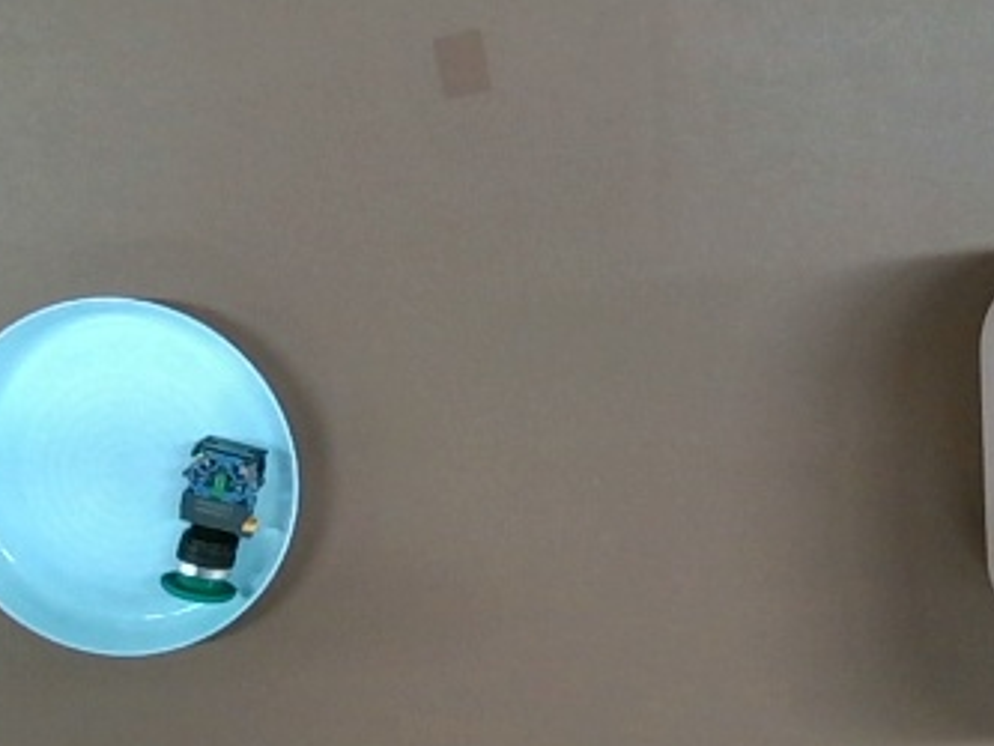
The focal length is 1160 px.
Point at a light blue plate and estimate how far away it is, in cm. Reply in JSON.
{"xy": [73, 425], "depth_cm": 59.0}
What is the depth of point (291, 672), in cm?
60.9
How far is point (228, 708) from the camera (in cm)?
61.3
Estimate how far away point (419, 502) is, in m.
0.593
